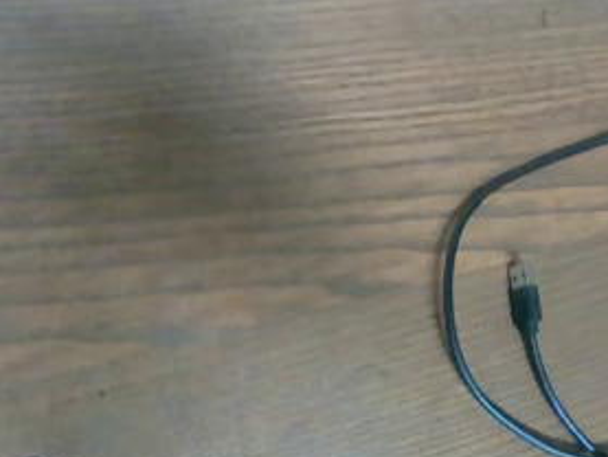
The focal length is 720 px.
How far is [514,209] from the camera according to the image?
0.36 meters

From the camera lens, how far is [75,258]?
1.039 feet

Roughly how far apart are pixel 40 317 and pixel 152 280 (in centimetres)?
4.5

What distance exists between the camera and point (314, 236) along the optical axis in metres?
0.34

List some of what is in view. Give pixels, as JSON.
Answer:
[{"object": "black cable", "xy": [523, 295]}]

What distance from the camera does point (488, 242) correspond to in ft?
1.14

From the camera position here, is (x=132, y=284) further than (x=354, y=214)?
No

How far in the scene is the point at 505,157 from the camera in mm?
367

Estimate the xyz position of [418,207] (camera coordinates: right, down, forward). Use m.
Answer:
(0.057, -0.010, 0.349)

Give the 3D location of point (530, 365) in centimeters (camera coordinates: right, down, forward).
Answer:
(10.9, 6.6, 33.1)

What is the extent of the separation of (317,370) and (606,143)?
0.21 m

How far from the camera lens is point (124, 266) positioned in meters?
0.32

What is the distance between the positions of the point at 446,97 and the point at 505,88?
0.04 meters

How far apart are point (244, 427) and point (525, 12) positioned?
27.7 centimetres

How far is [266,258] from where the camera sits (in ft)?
1.08

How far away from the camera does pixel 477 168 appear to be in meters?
0.36

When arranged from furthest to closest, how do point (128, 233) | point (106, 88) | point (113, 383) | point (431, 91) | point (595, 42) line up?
1. point (595, 42)
2. point (431, 91)
3. point (106, 88)
4. point (128, 233)
5. point (113, 383)

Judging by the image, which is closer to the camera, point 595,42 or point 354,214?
point 354,214
